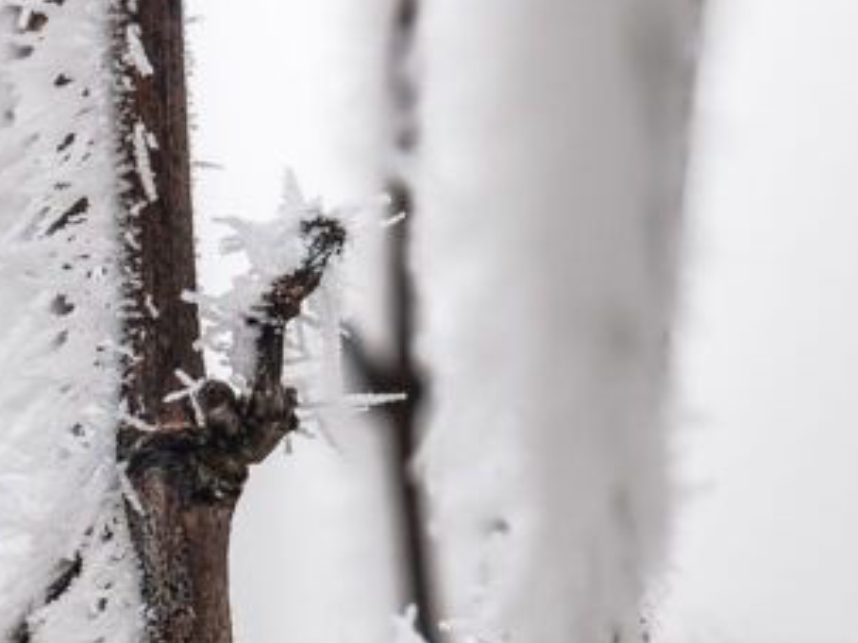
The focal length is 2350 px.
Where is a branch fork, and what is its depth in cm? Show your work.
Location: (244, 403)
Edge pixels: (185, 477), (341, 222)
Size in the image = √((341 - 185)² + (477 - 222)²) = 299 px
Real size ≈ 2.6 cm
Distance from the camera = focal length × real size / size in the image = 2350 × 2.6 / 299 = 20.4 cm
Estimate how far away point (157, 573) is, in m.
0.206
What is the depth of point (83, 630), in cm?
21.0
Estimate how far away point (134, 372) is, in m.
0.208
